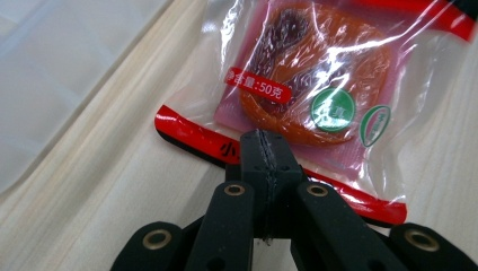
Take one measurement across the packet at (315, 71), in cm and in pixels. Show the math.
True size ≈ 13.2 cm
Endpoints: (202, 29), (430, 114)
Apparent size = √((430 − 202)² + (114 − 29)²) = 243 px
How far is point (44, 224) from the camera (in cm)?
10.3
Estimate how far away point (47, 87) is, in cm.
9.5
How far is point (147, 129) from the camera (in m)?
0.119
